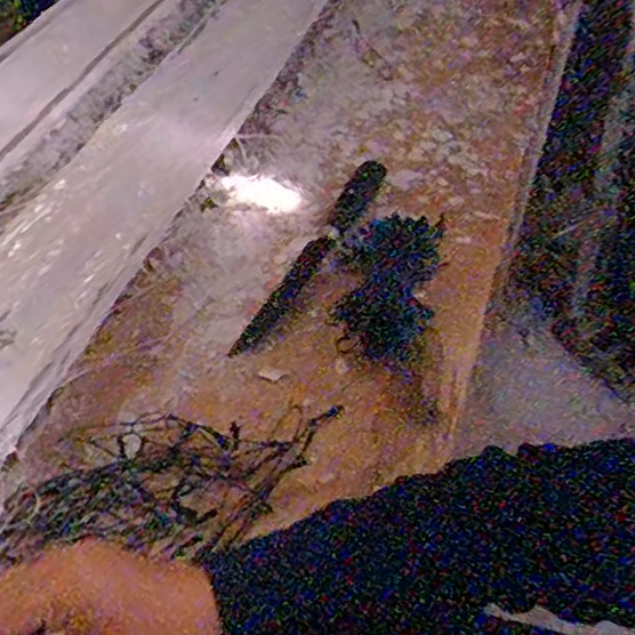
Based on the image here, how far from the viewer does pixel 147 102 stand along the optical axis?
69.3cm

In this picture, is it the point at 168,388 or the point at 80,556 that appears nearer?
the point at 80,556

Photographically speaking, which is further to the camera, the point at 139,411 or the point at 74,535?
the point at 139,411

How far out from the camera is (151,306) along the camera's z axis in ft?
1.876

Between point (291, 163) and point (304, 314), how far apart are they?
215 mm

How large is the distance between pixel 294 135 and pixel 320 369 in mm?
330

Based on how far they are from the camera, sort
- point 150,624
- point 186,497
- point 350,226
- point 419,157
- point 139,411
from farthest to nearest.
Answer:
point 419,157 → point 350,226 → point 139,411 → point 186,497 → point 150,624

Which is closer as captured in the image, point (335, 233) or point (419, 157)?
point (335, 233)

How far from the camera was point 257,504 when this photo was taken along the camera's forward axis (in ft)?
1.474

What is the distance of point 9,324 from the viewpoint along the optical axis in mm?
495

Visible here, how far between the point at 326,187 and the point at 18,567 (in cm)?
43.5

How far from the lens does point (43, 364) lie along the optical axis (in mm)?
487

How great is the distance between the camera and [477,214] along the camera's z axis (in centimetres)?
62.1

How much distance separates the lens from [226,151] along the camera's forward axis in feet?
2.261

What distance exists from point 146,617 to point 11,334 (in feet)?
0.759

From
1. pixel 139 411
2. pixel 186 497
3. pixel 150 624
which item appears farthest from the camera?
pixel 139 411

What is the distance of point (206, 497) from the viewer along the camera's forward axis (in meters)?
0.452

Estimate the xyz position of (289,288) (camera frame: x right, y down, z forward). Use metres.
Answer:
(-0.025, -0.026, 0.586)

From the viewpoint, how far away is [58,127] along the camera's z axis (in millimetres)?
688

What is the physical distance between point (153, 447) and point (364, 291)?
212 mm

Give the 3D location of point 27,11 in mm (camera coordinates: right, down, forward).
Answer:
(-562, -593, 1256)

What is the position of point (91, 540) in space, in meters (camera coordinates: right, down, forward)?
(-0.152, 0.150, 0.439)

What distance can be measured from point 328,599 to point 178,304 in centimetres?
28.5
